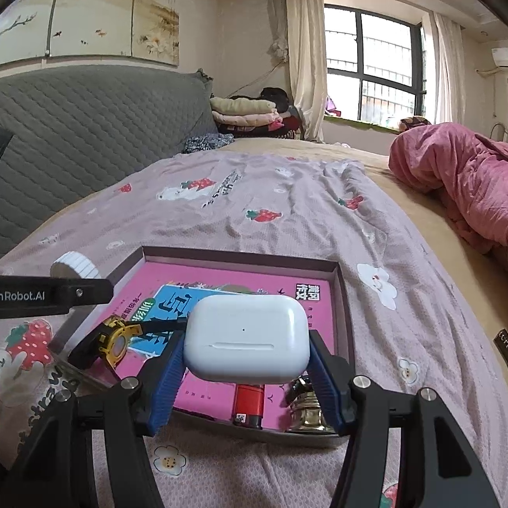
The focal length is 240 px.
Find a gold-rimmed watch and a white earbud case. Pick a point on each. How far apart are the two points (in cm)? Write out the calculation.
Gold-rimmed watch: pixel (114, 344), depth: about 20.2 cm
White earbud case: pixel (247, 338), depth: about 10.0 cm
Offset across the image: about 13.6 cm
Depth offset = 20.2 - 10.0 = 10.2 cm
Distance = sqrt(offset across the image^2 + depth offset^2) = sqrt(13.6^2 + 10.2^2) = 17.0 cm
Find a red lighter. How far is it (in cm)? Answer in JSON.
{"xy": [248, 403], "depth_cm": 17.4}
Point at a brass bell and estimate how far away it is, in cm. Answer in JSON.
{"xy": [306, 412], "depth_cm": 14.5}
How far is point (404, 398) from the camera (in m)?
0.07
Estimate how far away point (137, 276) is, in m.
0.34
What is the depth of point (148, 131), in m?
0.95
